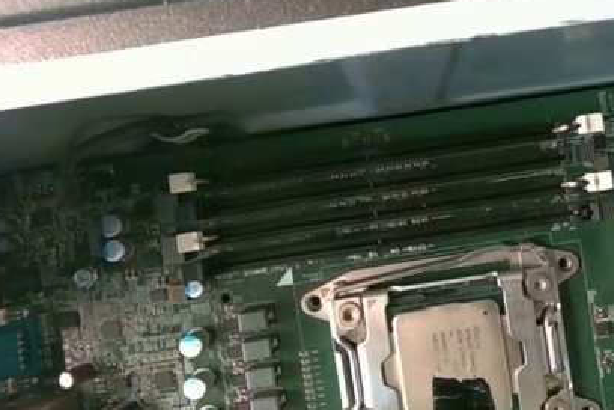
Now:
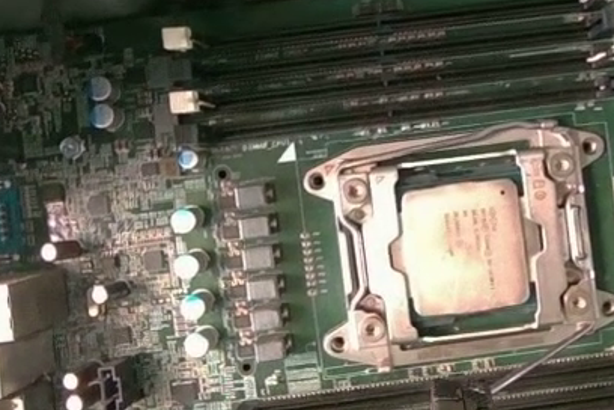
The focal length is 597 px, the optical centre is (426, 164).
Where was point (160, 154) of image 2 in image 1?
[167, 281]
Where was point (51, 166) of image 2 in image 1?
[66, 294]
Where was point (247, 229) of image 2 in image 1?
[250, 352]
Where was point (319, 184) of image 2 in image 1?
[316, 305]
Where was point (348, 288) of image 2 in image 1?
[345, 404]
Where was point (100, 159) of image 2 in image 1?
[111, 286]
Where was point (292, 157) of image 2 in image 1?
[290, 281]
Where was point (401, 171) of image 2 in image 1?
[391, 293]
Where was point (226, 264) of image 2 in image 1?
[231, 382]
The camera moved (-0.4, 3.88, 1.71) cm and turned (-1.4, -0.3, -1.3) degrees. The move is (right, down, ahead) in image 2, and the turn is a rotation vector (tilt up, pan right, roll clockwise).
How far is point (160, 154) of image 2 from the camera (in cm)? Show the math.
Match in image 1: (167, 281)
Lens distortion: small
Without the rotation = (167, 281) rotated by (1.4, 0.3, 1.3) degrees = (169, 260)
Parallax in y = 260 - 154 = 106 px
Pixels from centre = 260 - 164 = 96 px
Depth = (focal length * move down - pixels from centre * move ahead) / parallax = (597 * 3.88 - 96 * 1.71) / 106 = (2316.36 - 164.16) / 106 = 2152.2 / 106 = 20.3 cm
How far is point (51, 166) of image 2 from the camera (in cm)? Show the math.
Match in image 1: (66, 294)
Lens distortion: small
Without the rotation = (66, 294) rotated by (1.4, 0.3, 1.3) degrees = (69, 270)
Parallax in y = 270 - 166 = 104 px
Pixels from centre = 270 - 164 = 106 px
Depth = (focal length * move down - pixels from centre * move ahead) / parallax = (597 * 3.88 - 106 * 1.71) / 104 = (2316.36 - 181.26) / 104 = 2135.1 / 104 = 20.5 cm
